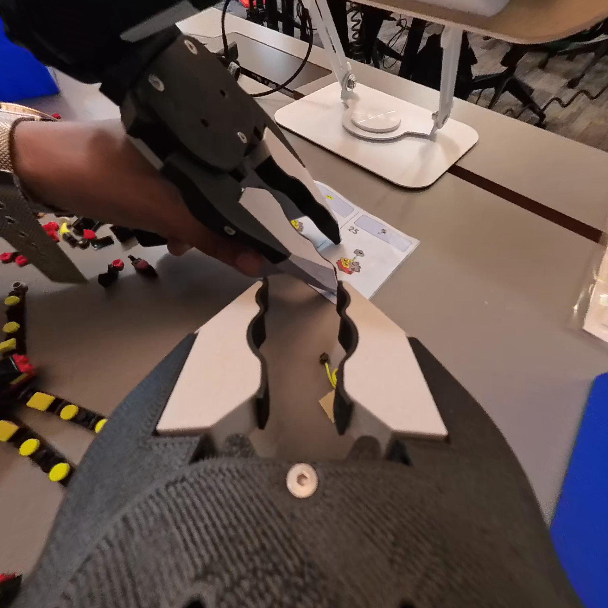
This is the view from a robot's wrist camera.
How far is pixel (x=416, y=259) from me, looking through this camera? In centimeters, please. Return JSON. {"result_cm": 22.1}
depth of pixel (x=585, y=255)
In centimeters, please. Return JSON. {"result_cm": 22.7}
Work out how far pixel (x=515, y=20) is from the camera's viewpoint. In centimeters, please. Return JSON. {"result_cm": 15.1}
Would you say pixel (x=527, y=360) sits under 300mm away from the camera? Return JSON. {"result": true}
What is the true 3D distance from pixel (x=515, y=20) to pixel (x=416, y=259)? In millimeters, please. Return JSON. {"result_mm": 149}
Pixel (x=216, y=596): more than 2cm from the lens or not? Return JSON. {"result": true}
